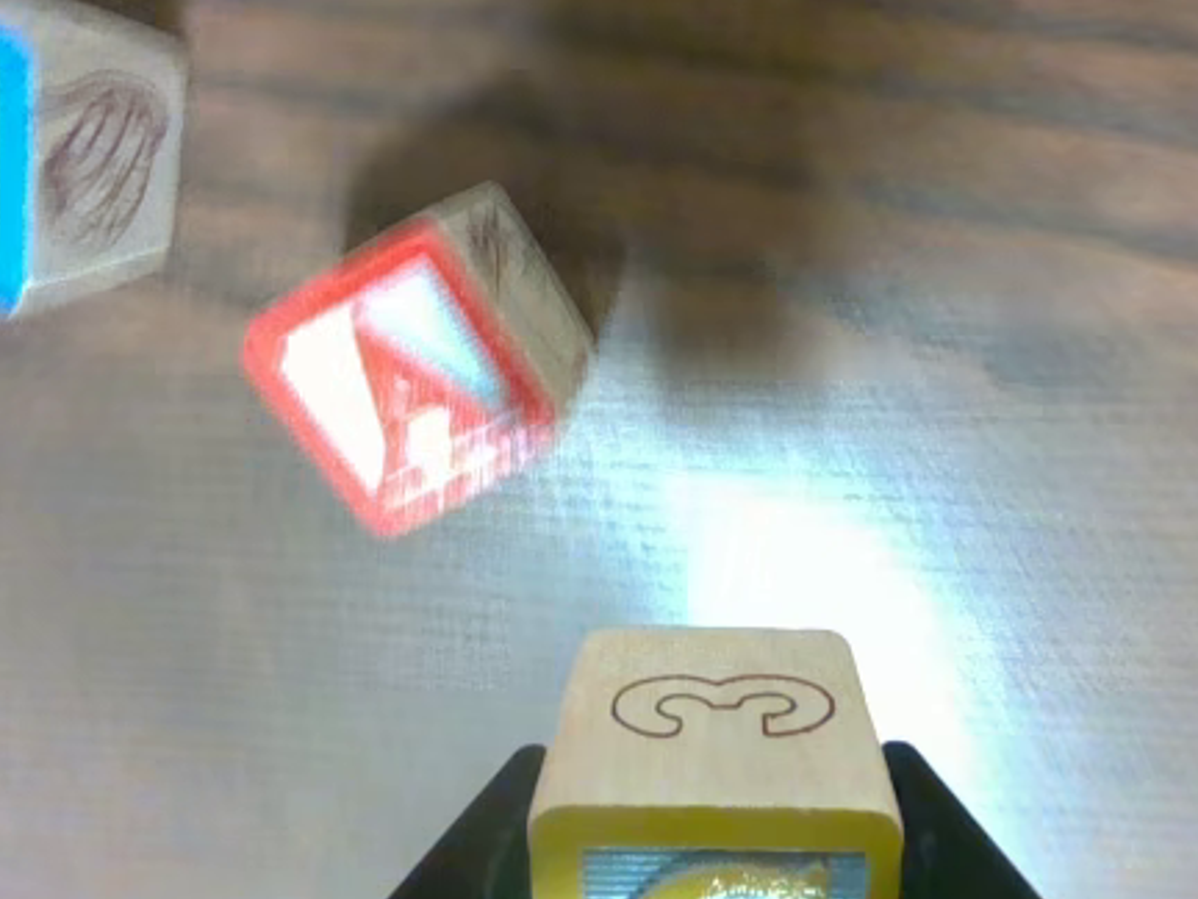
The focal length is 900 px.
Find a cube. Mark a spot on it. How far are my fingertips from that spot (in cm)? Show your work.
Where the fingertips would meet: at (685, 799), depth ≈ 9.5 cm
Cube: at (716, 825), depth ≈ 7.0 cm
Forward = object depth − fingertip depth = 7.0 − 9.5 = -2.5 cm
Right of the fingertips ≈ 0.3 cm
Down from the fingertips ≈ -0.7 cm
Straight-line distance = √(forward² + right² + down²) = √((-2.5)² + 0.3² + (-0.7)²) = 2.6 cm
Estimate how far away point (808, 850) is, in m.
0.070
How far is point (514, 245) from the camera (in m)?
0.120
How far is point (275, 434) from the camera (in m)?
0.145
